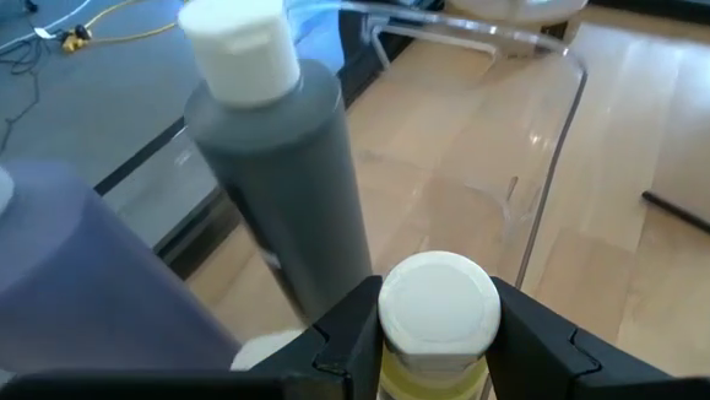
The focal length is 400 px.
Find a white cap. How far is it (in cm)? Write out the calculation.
Location: (236, 30)
Endpoints: (198, 59), (291, 35)
Size in pixels = √((291 − 198)² + (59 − 35)²) = 96 px
True size ≈ 2.5 cm
Depth = focal length × true size / size in pixels = 400 × 2.5 / 96 = 10.4 cm
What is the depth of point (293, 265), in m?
0.159
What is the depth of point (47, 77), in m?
1.887
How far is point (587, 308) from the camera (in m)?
0.224
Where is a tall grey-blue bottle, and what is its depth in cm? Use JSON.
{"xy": [265, 117], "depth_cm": 11.2}
